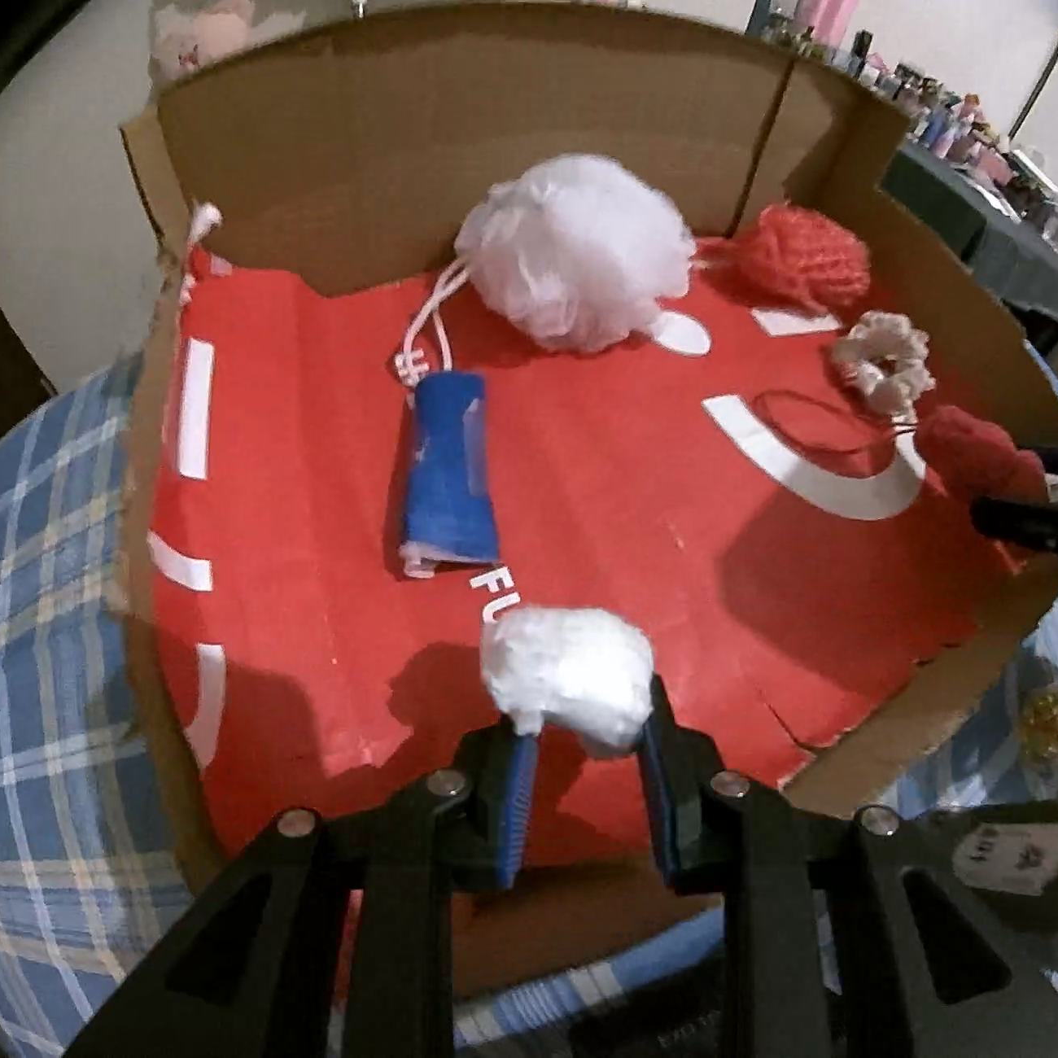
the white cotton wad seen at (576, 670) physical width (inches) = 0.9
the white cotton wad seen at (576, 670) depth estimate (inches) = 3.7
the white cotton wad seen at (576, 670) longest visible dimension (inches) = 1.3
